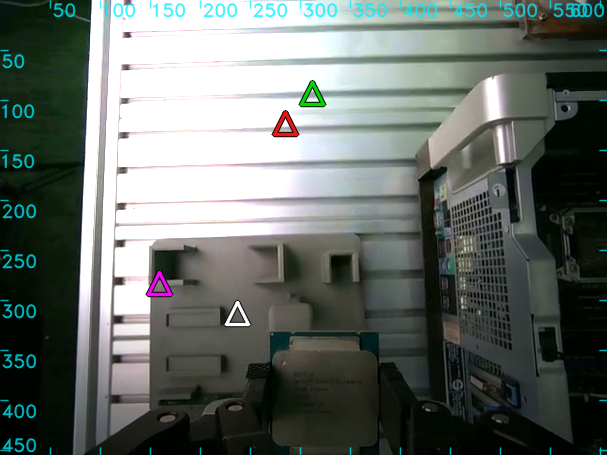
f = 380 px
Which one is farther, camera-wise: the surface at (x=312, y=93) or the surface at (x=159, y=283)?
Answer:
surface at (x=312, y=93)
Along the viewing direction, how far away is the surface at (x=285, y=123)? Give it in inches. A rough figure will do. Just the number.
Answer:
16
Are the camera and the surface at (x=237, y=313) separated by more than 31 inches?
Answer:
no
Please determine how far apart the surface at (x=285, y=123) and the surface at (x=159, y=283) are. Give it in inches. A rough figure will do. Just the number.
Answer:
8
